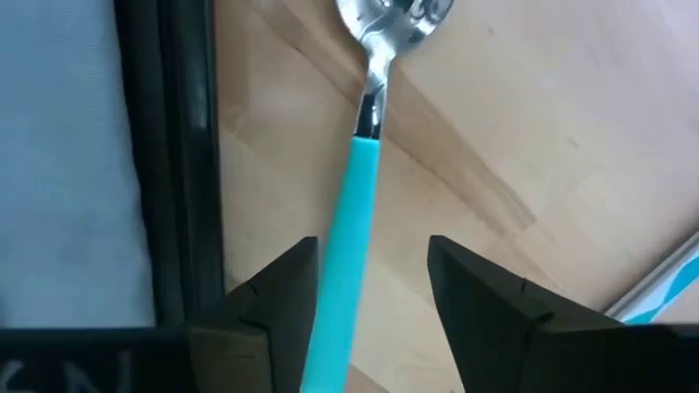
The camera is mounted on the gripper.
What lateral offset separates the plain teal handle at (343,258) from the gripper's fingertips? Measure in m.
From here, 0.013 meters to the left.
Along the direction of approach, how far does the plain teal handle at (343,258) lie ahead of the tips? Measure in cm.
1.5 centimeters or so.
